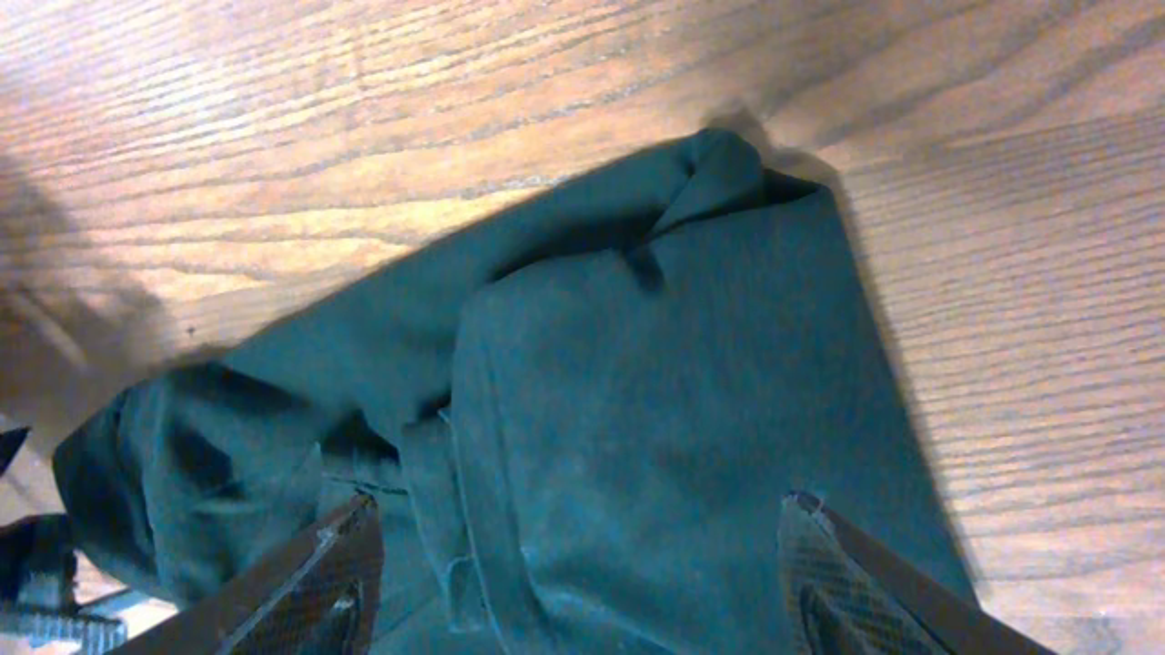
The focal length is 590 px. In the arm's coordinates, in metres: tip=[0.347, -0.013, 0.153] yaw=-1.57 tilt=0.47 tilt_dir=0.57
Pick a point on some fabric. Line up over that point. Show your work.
Fabric: at (656, 419)
Spot straight below the gripper: (677, 398)
Gap right in the picture ≈ -0.008 m
Gap up in the picture ≈ -0.009 m
Picture right, in the arm's axes = (cos(yaw), sin(yaw)) = (cos(-1.57), sin(-1.57)) = (0.001, -1.000)
Picture up, in the arm's axes = (-sin(yaw), cos(yaw)) = (1.000, 0.001)
Move = gap right * picture right + gap up * picture up = -0.008 * (0.001, -1.000) + (-0.009) * (1.000, 0.001) = (-0.009, 0.008) m
Goal = tip + move = (0.347, -0.013) + (-0.009, 0.008) = (0.338, -0.005) m
Distance to move = sqrt((-0.009)^2 + 0.008^2) = 0.012 m
Lined up to begin with (within 0.02 m)? 0.012 < 0.02, so yes
